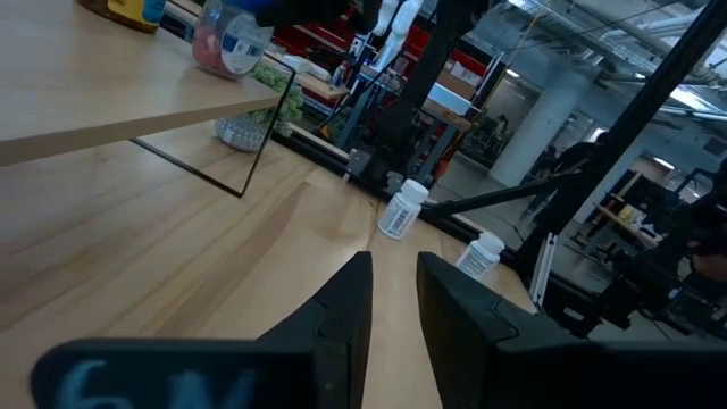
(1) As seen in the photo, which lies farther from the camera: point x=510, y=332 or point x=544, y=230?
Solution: point x=544, y=230
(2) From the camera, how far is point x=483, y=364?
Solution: around 6.3 centimetres
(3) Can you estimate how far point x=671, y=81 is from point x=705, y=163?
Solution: around 463.8 centimetres
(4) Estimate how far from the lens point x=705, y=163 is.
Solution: around 395.6 centimetres
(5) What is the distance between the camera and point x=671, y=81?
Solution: around 60.1 centimetres
